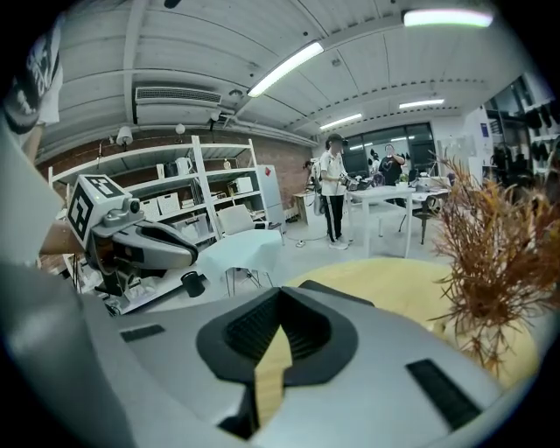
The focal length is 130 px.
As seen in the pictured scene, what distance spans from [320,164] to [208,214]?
1.630m

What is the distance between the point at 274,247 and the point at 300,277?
529mm

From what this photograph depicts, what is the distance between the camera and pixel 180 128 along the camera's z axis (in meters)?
1.329

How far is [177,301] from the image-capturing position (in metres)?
1.232

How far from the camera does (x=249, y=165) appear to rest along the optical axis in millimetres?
2370

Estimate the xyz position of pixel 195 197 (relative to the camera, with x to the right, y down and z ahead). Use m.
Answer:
(-1.431, -0.391, 2.017)

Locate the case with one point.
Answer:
(337,294)

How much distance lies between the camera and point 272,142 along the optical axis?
3.451 meters

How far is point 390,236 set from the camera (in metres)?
1.657

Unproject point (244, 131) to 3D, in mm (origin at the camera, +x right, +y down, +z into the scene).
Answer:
(-783, -1986, 2589)

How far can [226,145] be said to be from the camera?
186.1 cm

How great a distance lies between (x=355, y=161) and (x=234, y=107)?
4371 millimetres

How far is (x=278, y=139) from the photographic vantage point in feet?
11.934

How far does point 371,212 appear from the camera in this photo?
121.0cm

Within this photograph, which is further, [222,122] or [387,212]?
[222,122]

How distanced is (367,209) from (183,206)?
2.050m

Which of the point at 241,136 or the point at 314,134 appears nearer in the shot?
the point at 241,136
